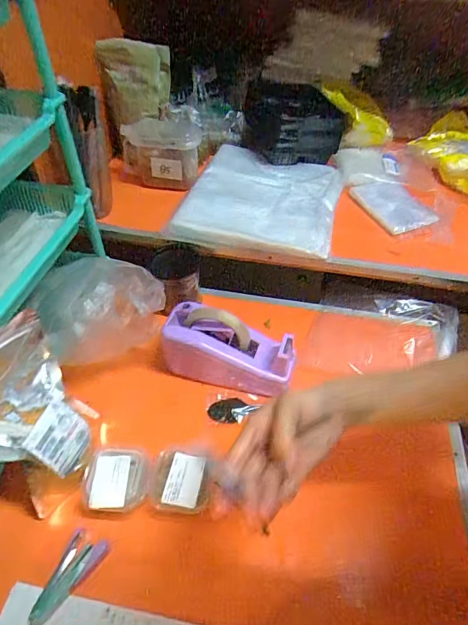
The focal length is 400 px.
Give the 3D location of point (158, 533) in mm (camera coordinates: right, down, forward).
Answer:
(-88, 256, 458)

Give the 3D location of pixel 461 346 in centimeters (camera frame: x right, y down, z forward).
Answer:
(34.5, 5.2, 60.6)

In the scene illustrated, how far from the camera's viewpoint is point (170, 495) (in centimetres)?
46.0

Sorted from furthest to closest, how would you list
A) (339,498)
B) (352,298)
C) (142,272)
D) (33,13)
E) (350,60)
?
(350,60) > (352,298) > (142,272) > (339,498) > (33,13)

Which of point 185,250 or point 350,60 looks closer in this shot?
point 185,250

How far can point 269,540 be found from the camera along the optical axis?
1.503ft

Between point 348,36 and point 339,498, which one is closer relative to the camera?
point 339,498

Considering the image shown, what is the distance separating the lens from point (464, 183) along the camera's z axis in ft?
2.256

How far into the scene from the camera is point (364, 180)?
724 millimetres

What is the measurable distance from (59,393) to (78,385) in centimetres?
12.8

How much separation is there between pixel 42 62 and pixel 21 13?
5.0 centimetres

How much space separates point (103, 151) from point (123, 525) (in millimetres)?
588

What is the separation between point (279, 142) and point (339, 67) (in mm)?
213

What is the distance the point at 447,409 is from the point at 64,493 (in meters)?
0.444

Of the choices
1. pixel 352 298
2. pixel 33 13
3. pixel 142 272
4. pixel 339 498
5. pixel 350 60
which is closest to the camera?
pixel 33 13

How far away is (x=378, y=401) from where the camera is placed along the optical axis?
39.0 centimetres

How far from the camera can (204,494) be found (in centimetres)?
46.9

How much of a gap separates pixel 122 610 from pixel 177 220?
1.734 feet

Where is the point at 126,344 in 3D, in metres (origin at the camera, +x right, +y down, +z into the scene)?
(-0.151, 0.045, 0.561)

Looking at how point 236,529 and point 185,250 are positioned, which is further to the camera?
point 185,250

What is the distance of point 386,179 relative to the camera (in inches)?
28.42

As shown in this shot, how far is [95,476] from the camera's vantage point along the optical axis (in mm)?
471

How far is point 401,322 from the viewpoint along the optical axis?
644 mm
